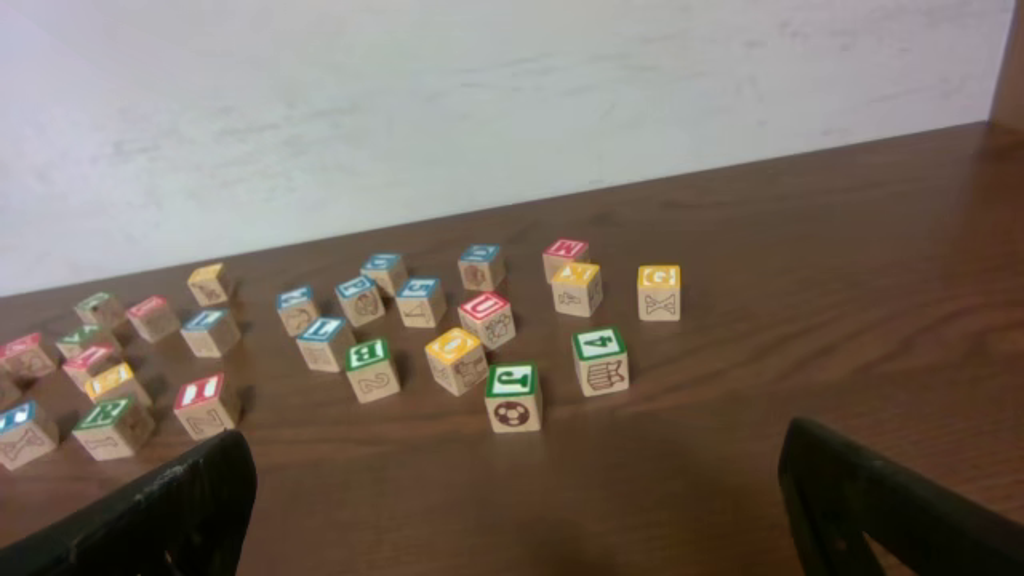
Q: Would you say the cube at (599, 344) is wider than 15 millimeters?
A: yes
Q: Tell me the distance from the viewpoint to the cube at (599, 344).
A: around 331 millimeters
